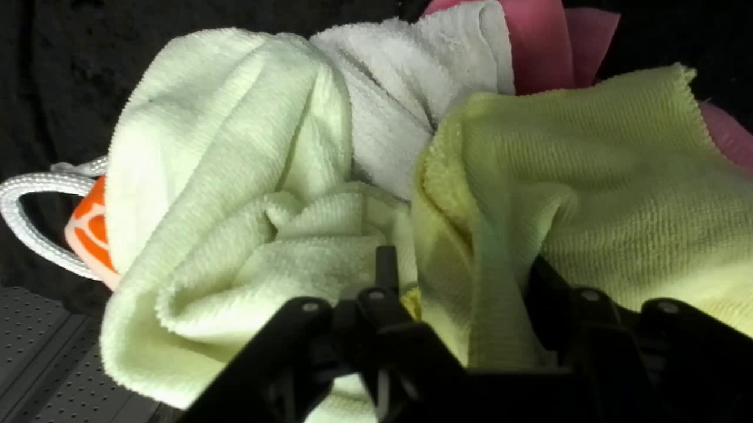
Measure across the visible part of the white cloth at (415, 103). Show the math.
True size ≈ 7.2 cm
Opposite edges: (352, 117), (512, 83)
Size in pixels = √((512 − 352)² + (117 − 83)²) = 164 px
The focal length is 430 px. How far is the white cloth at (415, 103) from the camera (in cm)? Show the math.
Distance = focal length × true size / size in pixels = 430 × 7.2 / 164 = 18.9 cm
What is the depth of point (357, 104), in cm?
20.1
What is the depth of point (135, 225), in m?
0.227
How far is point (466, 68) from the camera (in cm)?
18.4
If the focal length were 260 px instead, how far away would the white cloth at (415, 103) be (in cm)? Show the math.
Distance = focal length × true size / size in pixels = 260 × 7.2 / 164 = 11.4 cm
